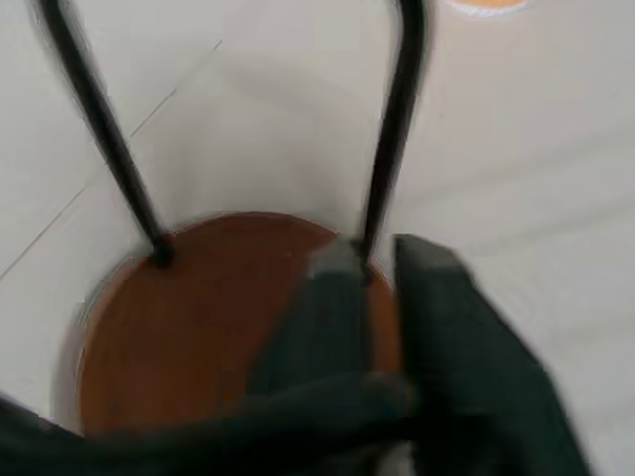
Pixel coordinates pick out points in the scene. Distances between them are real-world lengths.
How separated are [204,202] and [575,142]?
5.90 inches

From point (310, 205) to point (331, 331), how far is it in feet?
0.484

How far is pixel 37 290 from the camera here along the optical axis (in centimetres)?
21.0

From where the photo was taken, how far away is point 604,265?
20.1cm

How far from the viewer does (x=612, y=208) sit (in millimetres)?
211

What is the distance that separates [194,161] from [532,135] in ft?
0.452

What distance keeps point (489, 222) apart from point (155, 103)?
0.486 ft

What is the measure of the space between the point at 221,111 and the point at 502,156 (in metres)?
0.118

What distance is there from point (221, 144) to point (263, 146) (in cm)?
1.8

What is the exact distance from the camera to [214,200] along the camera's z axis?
0.723 feet

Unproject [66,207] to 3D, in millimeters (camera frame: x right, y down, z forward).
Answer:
(-100, -12, 224)

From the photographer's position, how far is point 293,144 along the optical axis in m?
0.231

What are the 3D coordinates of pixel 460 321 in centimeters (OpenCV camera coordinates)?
(1.8, 1.1, 7.3)

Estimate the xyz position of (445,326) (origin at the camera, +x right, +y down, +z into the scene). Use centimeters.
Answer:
(1.6, 1.1, 7.2)

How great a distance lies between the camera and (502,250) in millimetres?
206

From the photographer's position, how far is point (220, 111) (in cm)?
24.1

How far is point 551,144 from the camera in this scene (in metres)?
0.226

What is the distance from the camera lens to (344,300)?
2.97 inches
